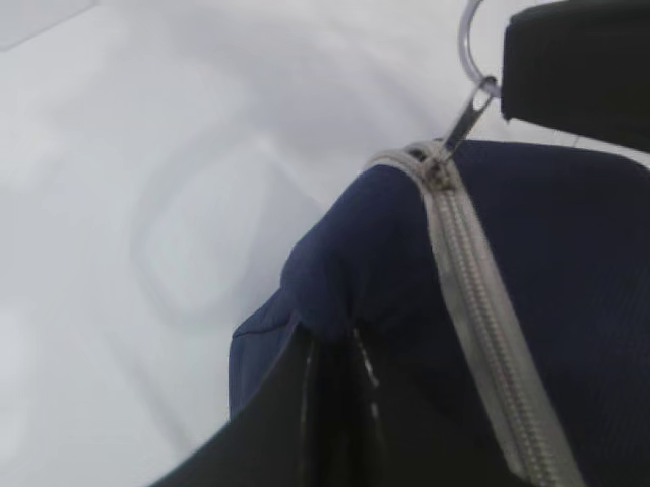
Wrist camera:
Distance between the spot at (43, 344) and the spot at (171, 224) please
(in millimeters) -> roughly 91mm
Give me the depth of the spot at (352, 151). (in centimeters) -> roughly 33.3cm
